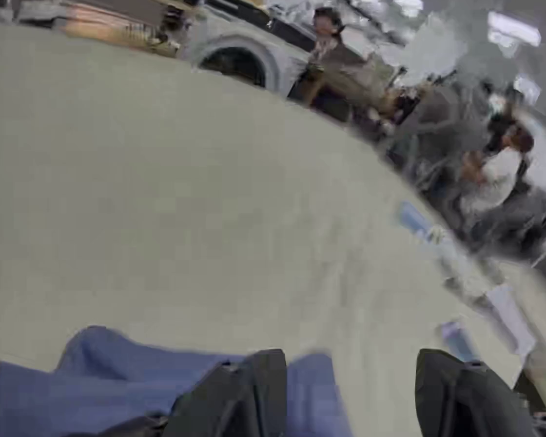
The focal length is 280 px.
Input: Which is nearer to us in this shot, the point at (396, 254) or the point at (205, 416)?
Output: The point at (205, 416).
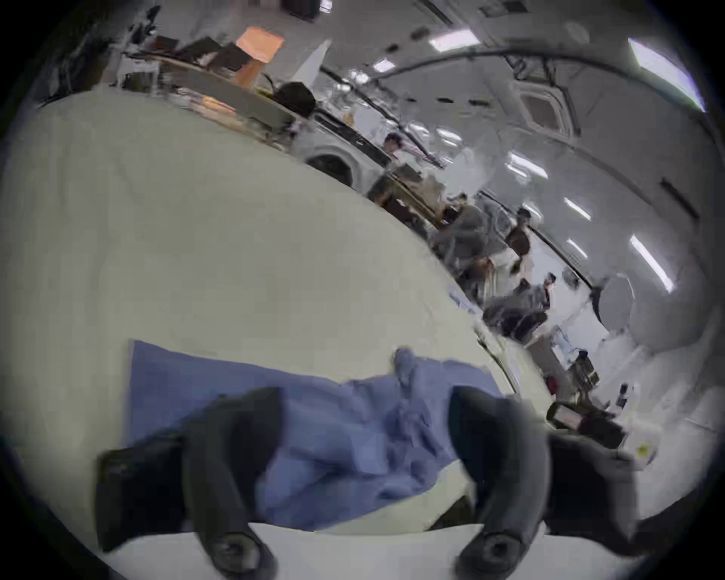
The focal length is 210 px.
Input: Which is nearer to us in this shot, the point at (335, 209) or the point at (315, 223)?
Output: The point at (315, 223).
